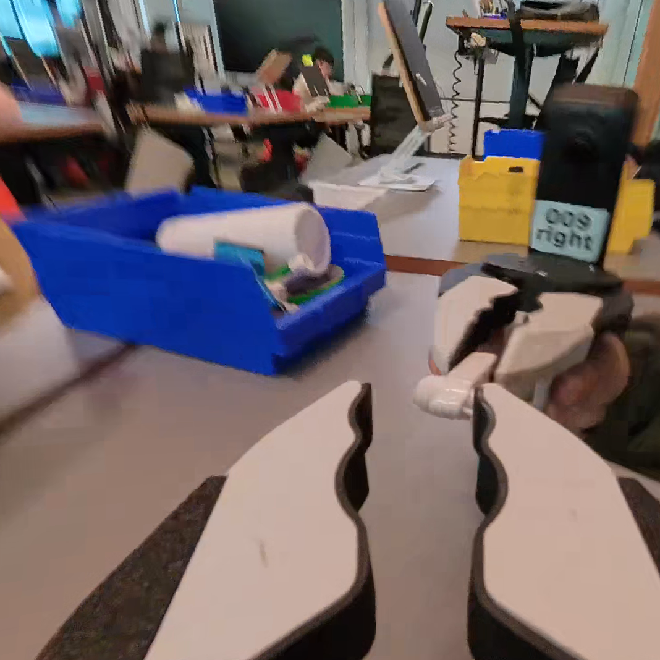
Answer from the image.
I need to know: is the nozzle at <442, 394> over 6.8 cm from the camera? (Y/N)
Y
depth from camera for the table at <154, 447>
37.4 cm
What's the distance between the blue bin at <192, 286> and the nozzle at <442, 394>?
33.7 cm
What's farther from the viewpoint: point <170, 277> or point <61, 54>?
point <61, 54>
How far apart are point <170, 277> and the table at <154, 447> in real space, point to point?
14.9 cm
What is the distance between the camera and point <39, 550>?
29.0 cm
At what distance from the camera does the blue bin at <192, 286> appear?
45.1 cm
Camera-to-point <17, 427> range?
41.2 cm
